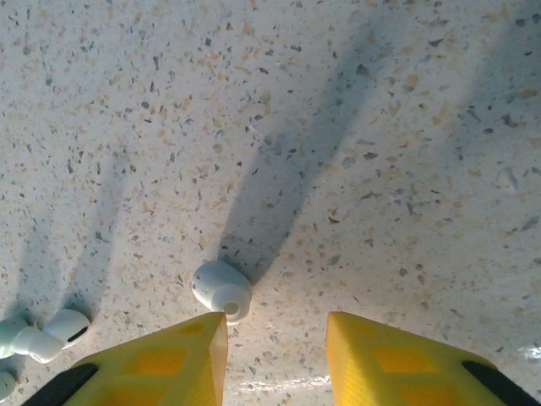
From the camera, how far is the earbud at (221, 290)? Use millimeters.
about 109 mm
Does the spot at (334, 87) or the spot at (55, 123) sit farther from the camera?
the spot at (55, 123)
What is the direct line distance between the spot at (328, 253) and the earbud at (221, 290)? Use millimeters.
about 37 mm
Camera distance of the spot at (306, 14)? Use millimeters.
about 98 mm
